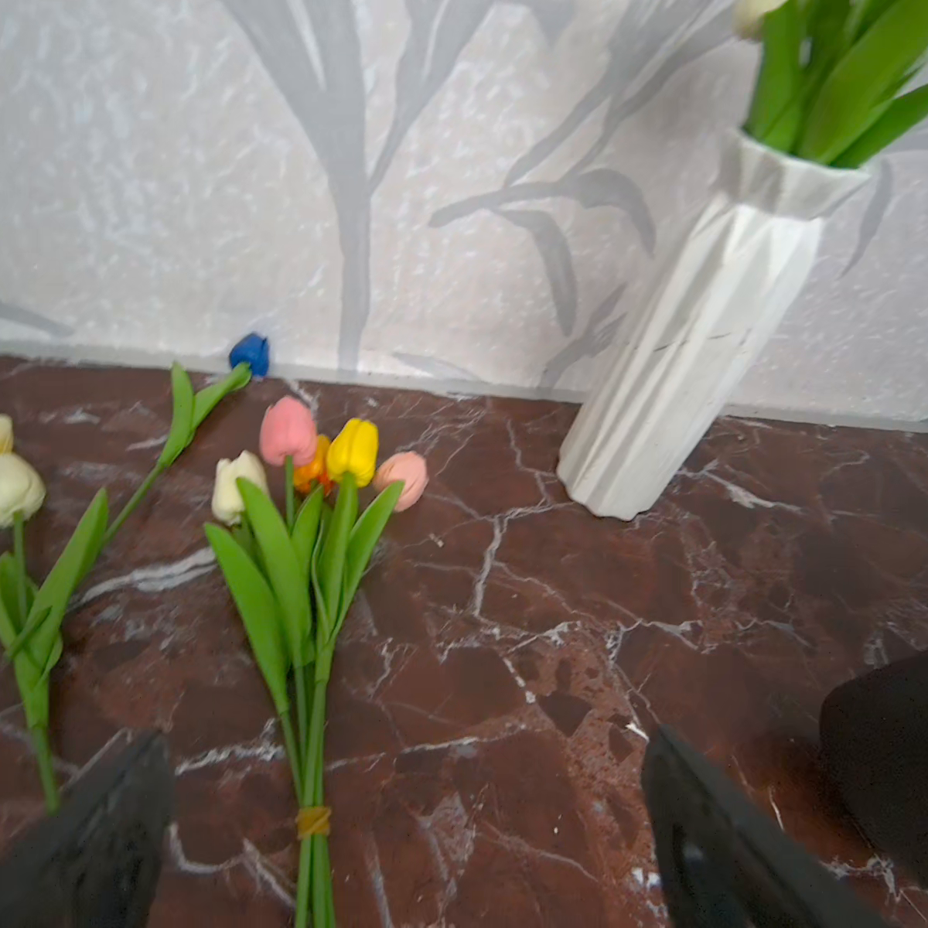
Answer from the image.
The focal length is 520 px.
To push the white ribbed vase at 737,272 toward the white tulip at 247,465, should I put my hand on the right or left side of the white ribbed vase at 737,272, as seen from the camera?
Answer:
Right
With x increasing rightward in the image, would sorting the list [the white ribbed vase at 737,272, the white tulip at 247,465] by descending x leave it unchanged?
Answer:
Yes
Trimming the image from the bottom edge upward, which of the white ribbed vase at 737,272 or the white tulip at 247,465 stays visible longer?
Answer:
The white ribbed vase
In standard image coordinates, where y grows downward, which of the white ribbed vase at 737,272 or the yellow tulip at 356,446 has the larger y value?
Answer:
The yellow tulip
